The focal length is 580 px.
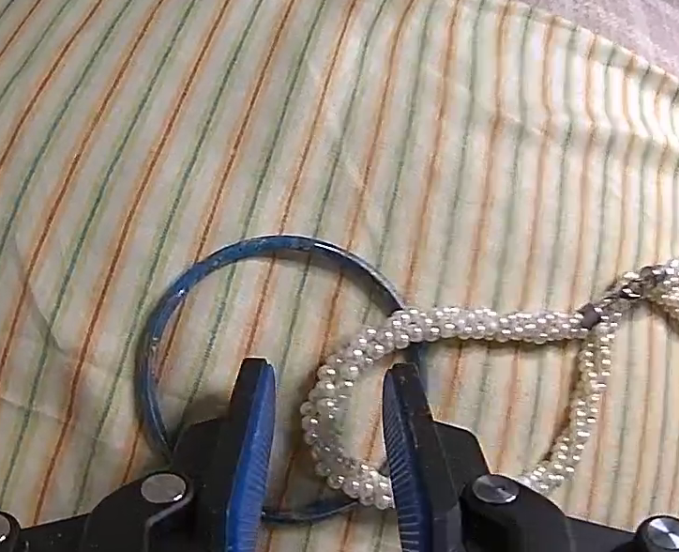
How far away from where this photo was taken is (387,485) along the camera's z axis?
0.134 m

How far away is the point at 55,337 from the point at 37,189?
3.7cm

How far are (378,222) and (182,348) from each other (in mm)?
60

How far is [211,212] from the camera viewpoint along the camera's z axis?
140 mm

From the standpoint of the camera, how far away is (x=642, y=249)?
0.593 ft

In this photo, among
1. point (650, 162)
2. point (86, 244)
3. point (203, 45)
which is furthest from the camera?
point (650, 162)

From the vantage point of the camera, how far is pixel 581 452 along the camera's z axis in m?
0.156

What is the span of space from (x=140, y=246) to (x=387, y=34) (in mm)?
99

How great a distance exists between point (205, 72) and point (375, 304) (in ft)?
0.253

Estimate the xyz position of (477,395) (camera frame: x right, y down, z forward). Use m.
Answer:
(0.037, 0.032, 0.151)

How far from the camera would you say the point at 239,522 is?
0.242ft

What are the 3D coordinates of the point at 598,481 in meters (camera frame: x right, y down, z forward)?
(0.078, 0.063, 0.156)

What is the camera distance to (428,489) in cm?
8.0

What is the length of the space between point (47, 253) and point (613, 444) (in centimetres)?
16.8

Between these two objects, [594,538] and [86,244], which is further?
[86,244]

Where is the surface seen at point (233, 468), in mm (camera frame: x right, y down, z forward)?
(-16, 29, 83)

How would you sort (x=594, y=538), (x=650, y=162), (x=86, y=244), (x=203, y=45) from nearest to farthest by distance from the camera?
1. (x=594, y=538)
2. (x=86, y=244)
3. (x=203, y=45)
4. (x=650, y=162)

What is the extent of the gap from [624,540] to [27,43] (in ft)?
0.574

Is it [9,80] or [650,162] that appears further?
[650,162]

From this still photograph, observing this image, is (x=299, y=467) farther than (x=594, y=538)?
Yes

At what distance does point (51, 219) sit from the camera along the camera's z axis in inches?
5.01

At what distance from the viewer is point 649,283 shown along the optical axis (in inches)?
6.59

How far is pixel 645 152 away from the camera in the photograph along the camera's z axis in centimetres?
19.1
